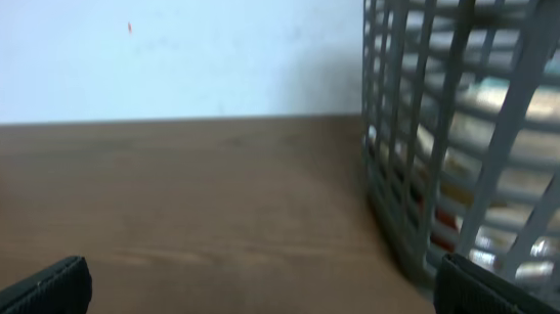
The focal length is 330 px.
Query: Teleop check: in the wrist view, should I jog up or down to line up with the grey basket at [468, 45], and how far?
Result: Shift 5.0 cm up to line up.
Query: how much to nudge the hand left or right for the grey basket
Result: About 11.5 cm to the right, I think.
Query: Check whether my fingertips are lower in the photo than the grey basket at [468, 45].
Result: Yes.
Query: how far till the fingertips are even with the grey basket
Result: 10.9 cm more.
